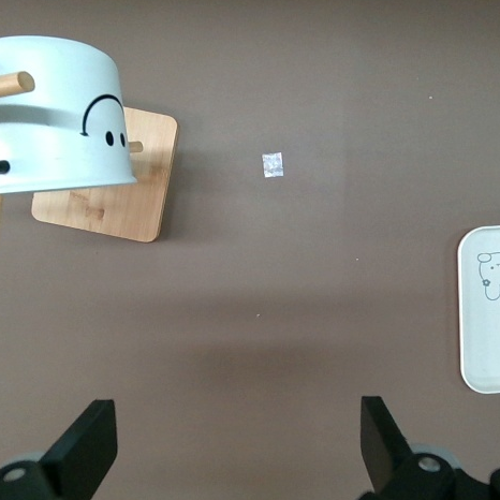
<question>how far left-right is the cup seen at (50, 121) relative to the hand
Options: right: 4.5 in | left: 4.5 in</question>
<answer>left: 4.5 in</answer>
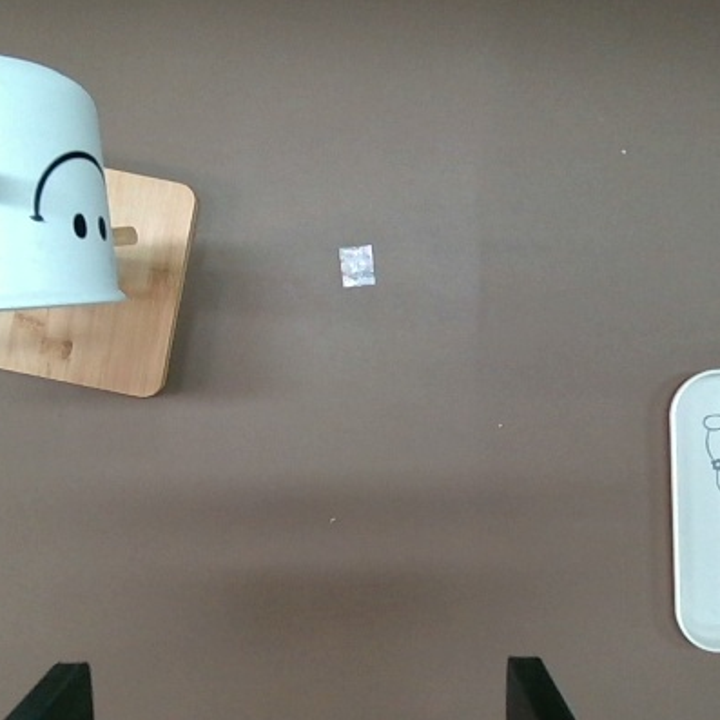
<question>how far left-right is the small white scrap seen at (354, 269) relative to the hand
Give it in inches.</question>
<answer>Right: 0.6 in</answer>
